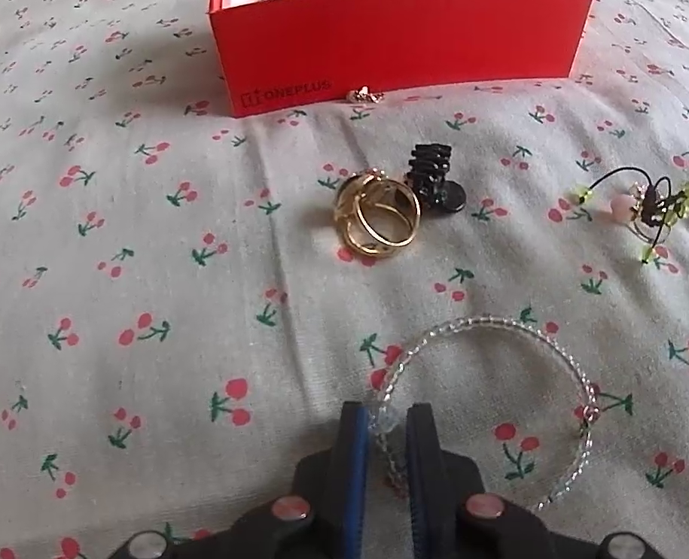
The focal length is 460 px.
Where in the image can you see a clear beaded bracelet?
(561, 356)

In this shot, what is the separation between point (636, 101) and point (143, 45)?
0.925ft

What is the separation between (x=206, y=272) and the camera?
14.7 centimetres

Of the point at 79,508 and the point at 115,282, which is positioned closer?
the point at 79,508

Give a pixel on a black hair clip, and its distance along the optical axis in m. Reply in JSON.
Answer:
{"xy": [434, 179], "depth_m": 0.149}

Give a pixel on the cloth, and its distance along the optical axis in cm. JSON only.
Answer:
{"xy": [629, 332], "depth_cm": 12.3}

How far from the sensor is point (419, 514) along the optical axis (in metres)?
0.08

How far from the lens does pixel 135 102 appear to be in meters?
0.21

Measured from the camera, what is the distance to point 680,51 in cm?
22.7

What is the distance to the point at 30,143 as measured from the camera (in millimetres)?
201

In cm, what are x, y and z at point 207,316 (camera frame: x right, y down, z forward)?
(-4.2, 1.1, 13.8)

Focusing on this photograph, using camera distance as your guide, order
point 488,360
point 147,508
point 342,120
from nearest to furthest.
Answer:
point 147,508 → point 488,360 → point 342,120

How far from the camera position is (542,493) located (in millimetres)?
99

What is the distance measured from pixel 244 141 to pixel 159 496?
0.14 m

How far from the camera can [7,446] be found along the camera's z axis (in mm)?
116

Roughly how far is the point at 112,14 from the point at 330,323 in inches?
12.92

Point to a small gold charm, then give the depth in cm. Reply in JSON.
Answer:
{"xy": [364, 93], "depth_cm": 20.1}

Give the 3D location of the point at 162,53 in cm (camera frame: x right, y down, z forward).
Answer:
(-10.9, -13.3, 23.5)

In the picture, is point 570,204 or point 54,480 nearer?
point 54,480

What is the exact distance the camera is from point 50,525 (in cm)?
10.2

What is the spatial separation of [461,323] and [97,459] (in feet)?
0.38
